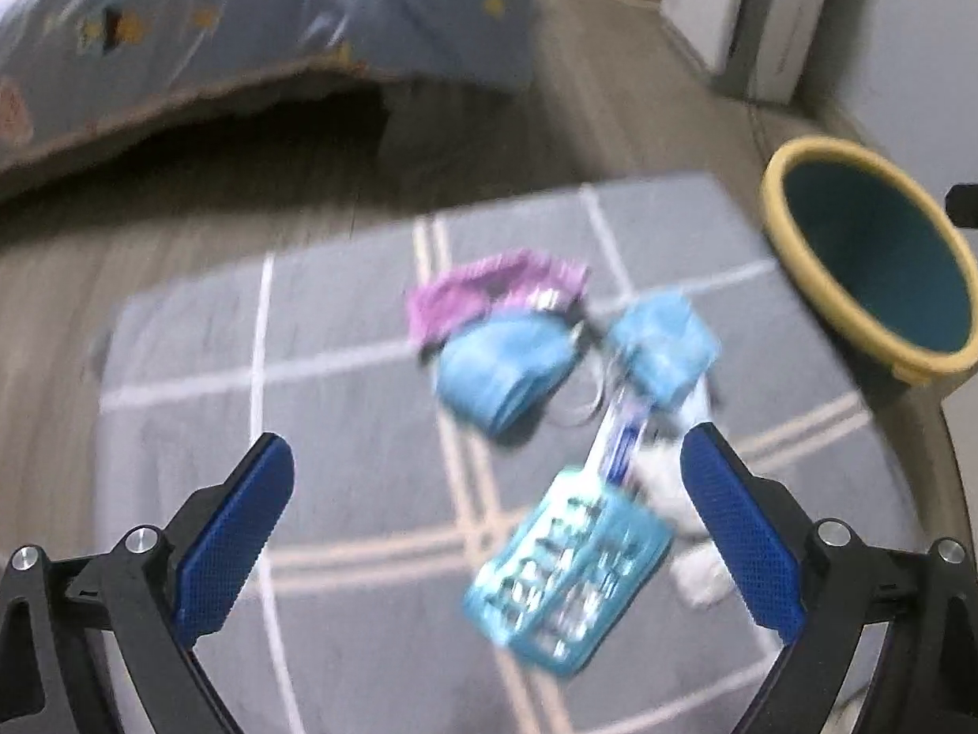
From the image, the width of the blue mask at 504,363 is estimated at 5.8 centimeters.
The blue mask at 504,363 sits 26.3 centimeters from the camera.
